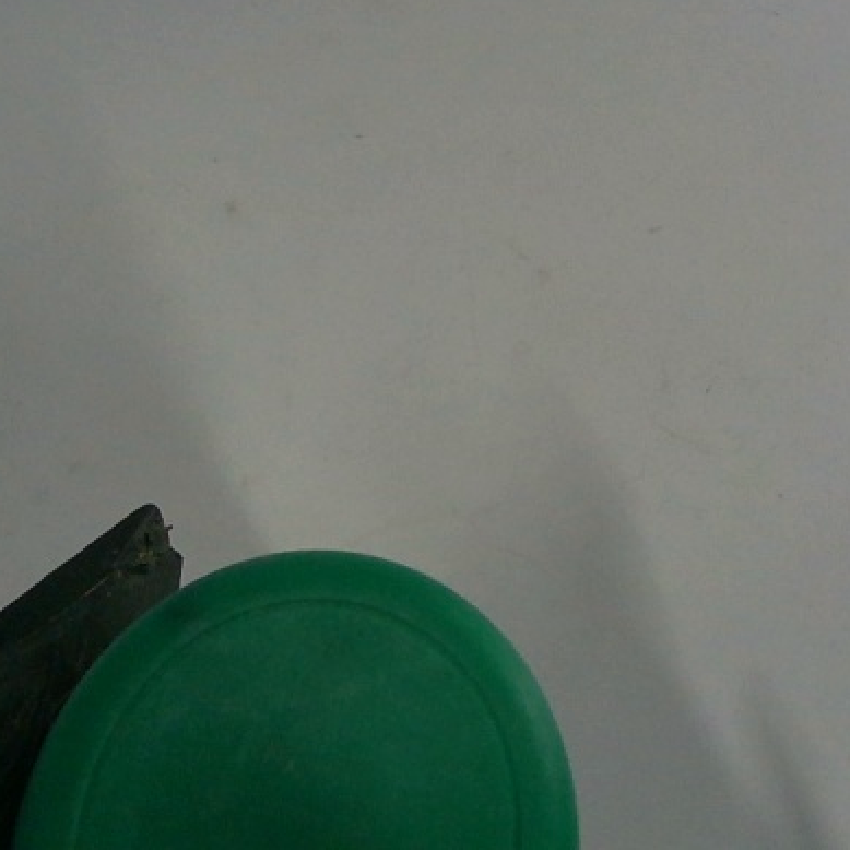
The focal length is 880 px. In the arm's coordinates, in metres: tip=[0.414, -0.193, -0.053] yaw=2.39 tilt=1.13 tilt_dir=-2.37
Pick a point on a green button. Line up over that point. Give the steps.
Green button: at (302, 717)
Going straight down, the gripper lands at: (482, 640)
Offset right in the image ≈ -0.022 m
Offset up in the image ≈ -0.023 m
Image right, in the arm's axes = (cos(yaw), sin(yaw)) = (cos(2.39), sin(2.39)) = (-0.731, 0.683)
Image up, in the arm's axes = (-sin(yaw), cos(yaw)) = (-0.683, -0.731)
Move = offset right × image right + offset up × image up = -0.022 × (-0.731, 0.683) + (-0.023) × (-0.683, -0.731) = (0.032, 0.002) m
Target = tip + move = (0.414, -0.193) + (0.032, 0.002) = (0.446, -0.191) m
Distance to move = √(0.032² + 0.002²) = 0.032 m
Lined up before the move (within 0.02 m)? 0.032 ≥ 0.02, so no
